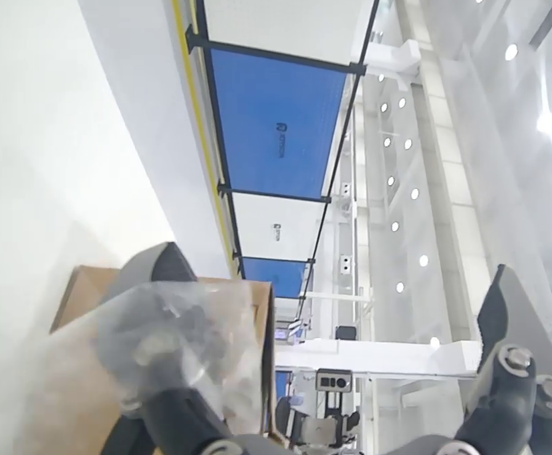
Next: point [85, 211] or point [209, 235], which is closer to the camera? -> Point [85, 211]
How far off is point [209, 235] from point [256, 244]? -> 0.94 meters
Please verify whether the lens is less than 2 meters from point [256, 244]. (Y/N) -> N
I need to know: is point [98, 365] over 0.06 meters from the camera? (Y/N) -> Y
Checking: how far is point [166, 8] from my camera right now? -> 1.86 meters
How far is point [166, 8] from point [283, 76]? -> 0.80 meters
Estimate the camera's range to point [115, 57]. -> 1.50 meters
